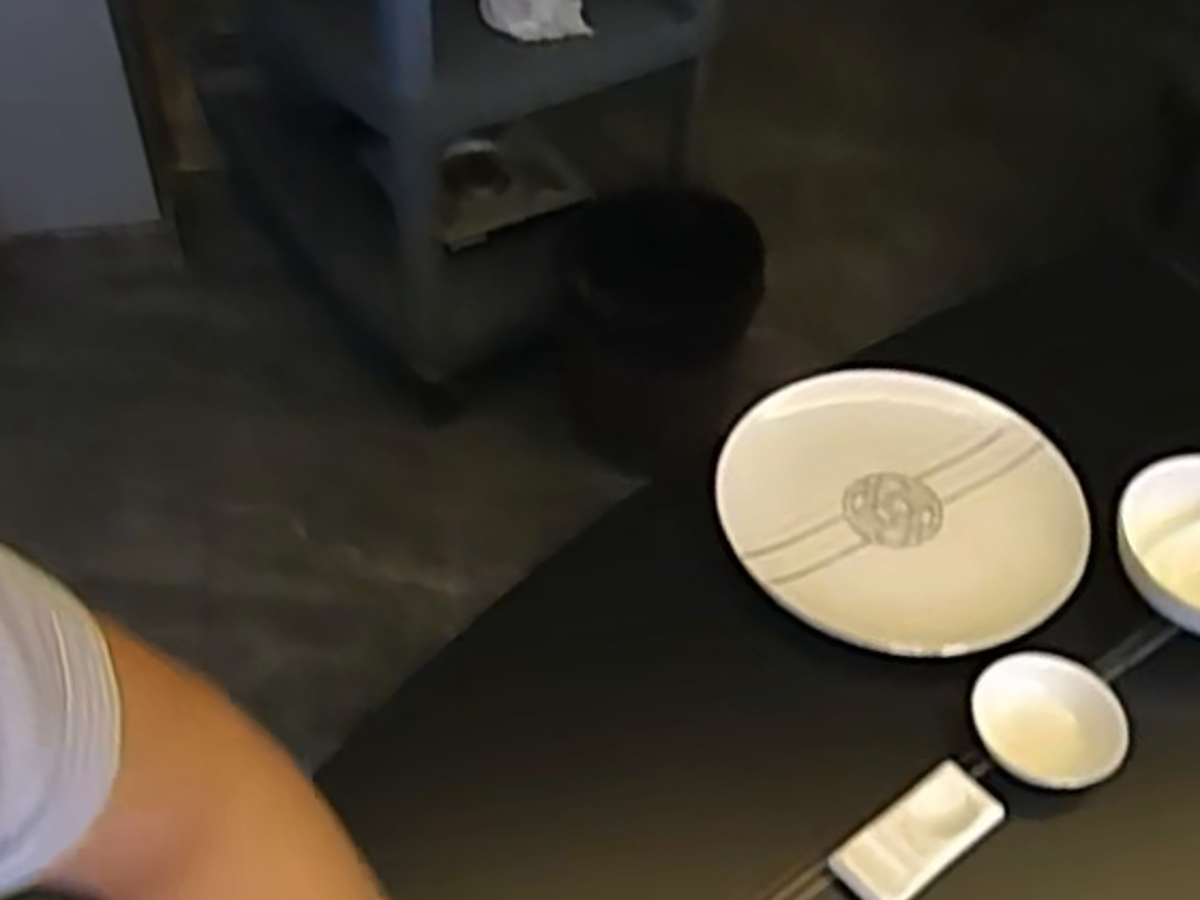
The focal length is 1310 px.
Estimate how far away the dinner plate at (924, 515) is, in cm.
74.7
